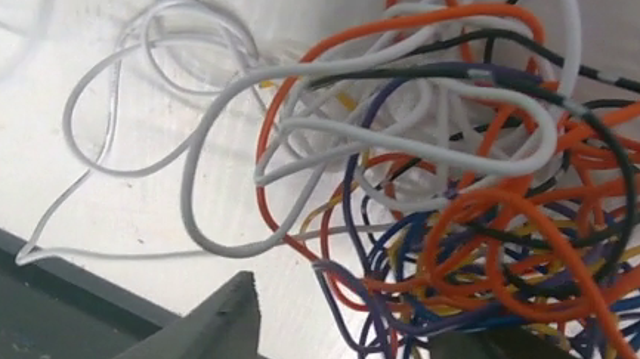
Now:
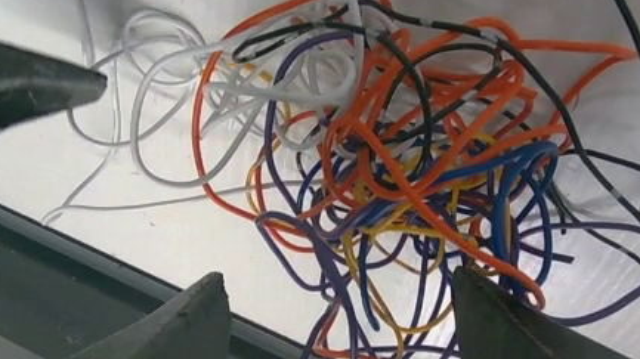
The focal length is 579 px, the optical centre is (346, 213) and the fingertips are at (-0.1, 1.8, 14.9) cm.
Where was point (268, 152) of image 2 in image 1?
[345, 197]
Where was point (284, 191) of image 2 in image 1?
[357, 242]
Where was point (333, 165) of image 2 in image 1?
[441, 241]
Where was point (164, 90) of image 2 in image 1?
[186, 98]
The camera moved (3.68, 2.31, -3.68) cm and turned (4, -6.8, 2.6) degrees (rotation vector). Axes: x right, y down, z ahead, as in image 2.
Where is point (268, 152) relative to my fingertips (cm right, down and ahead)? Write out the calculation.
Same point in image 1: (345, 197)
Lens distortion: small
Without the rotation = (345, 197) rotated by (-4, 6.8, -2.6) degrees = (414, 236)
Shift in x = 414 − 268 = 146 px
Pixels from centre = 414 − 346 = 68 px
Depth = (focal length × move right − pixels from centre × move ahead) / shift = (579 × 3.68 − 68 × (-3.68)) / 146 = (2130.72 − (-250.24)) / 146 = 2380.96 / 146 = 16.3 cm
Right of the camera = (x − centre x) × depth / focal length = (268 − 346) × 16.3 / 579 = -2.2 cm
Down from the camera = (y − centre y) × depth / focal length = (152 − 213) × 16.3 / 579 = -1.7 cm
Offset = (right, down, depth) − fingertips = (-2.2, -1.7, 16.3) − (-0.1, 1.8, 14.9) = (-2.1, -3.5, 1.4) cm
Between the fingers? no
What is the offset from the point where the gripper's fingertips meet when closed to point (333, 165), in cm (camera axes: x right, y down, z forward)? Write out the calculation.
Same point in image 1: (441, 241)
Lens distortion: small
Without the rotation = (441, 241) rotated by (-4, 6.8, -2.6) degrees = (516, 277)
Shift in x = 516 − 333 = 183 px
Pixels from centre = 516 − 346 = 170 px
Depth = (focal length × move right − pixels from centre × move ahead) / shift = (579 × 3.68 − 170 × (-3.68)) / 183 = (2130.72 − (-625.6)) / 183 = 2756.32 / 183 = 15.1 cm
Right of the camera = (x − centre x) × depth / focal length = (333 − 346) × 15.1 / 579 = -0.3 cm
Down from the camera = (y − centre y) × depth / focal length = (165 − 213) × 15.1 / 579 = -1.3 cm
Offset = (right, down, depth) − fingertips = (-0.3, -1.3, 15.1) − (-0.1, 1.8, 14.9) = (-0.2, -3.1, 0.2) cm
Between the fingers? no
